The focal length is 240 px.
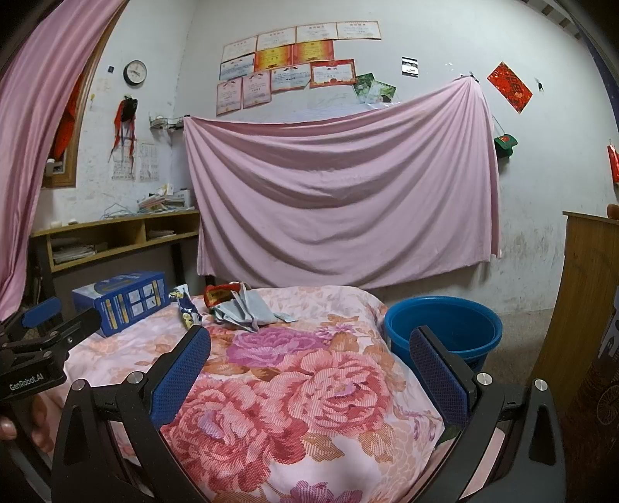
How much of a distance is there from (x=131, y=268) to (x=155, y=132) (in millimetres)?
939

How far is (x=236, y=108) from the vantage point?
1.272 meters

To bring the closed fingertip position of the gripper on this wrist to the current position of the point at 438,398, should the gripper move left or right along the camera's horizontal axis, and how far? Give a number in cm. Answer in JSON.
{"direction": "right", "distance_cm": 4.9}

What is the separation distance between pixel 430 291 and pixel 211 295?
1233 mm

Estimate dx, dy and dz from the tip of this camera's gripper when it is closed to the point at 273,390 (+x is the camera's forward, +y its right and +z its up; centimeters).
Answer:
(7.9, -3.4, -9.5)

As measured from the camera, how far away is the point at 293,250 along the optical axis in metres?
1.275

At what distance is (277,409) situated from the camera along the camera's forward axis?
0.180 m

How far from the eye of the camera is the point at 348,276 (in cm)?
123.6

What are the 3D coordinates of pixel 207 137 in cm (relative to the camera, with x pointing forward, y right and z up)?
(126.2, -62.2, 75.3)

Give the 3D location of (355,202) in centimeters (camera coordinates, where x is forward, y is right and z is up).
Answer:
(121.1, 25.7, 29.4)

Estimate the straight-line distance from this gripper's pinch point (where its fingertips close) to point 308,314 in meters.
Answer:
0.321

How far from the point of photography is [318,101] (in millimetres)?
1167

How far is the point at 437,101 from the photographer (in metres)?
0.979

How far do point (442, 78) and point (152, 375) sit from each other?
5.543 ft

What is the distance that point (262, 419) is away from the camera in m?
0.166

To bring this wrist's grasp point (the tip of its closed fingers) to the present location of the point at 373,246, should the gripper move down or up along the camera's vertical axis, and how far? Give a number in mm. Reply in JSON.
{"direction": "up", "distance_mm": 96}

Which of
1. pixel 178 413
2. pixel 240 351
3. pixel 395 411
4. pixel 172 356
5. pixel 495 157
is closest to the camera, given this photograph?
pixel 172 356

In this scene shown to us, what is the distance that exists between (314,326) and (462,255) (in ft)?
3.641

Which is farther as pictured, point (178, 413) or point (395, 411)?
point (395, 411)

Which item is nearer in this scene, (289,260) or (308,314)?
(308,314)

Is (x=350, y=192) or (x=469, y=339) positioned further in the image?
(x=350, y=192)

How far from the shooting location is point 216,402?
0.183 m

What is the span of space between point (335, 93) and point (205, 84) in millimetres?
966

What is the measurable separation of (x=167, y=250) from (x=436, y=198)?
5.711 feet

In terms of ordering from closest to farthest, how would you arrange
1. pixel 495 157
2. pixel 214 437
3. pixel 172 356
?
pixel 172 356 → pixel 214 437 → pixel 495 157

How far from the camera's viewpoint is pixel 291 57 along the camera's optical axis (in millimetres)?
1124

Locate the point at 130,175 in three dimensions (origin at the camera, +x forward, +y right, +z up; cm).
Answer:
(109.9, -108.1, 50.4)
